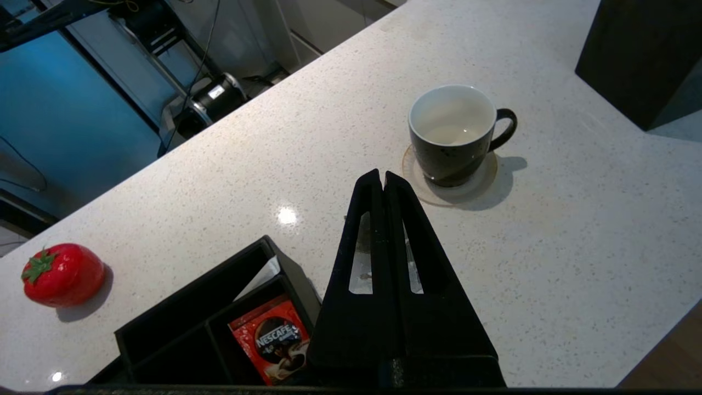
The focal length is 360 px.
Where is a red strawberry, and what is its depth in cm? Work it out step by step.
Pixel: (63, 274)
Edges: (59, 244), (69, 306)
Apparent size = √((69 − 59)² + (306 − 244)²) = 63 px
Physical size ≈ 7.6 cm
Distance from the camera = focal length × physical size ÷ apparent size = 360 × 7.6 ÷ 63 = 43.4 cm
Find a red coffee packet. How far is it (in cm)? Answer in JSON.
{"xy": [272, 337], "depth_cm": 32.9}
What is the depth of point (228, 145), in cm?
55.4
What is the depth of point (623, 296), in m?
0.34
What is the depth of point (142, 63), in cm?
142.2
